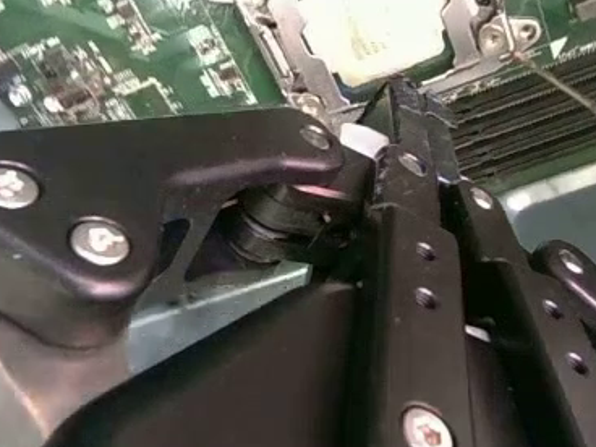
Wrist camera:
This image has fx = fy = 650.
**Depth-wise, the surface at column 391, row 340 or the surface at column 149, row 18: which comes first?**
the surface at column 391, row 340

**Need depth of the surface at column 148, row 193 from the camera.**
8.1 cm

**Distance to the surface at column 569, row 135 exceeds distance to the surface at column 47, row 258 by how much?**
16.8 cm

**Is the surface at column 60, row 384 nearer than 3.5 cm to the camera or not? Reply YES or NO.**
NO

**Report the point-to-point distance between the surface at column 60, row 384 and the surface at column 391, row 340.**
3.5 cm

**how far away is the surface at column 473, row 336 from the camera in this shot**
9.3 cm

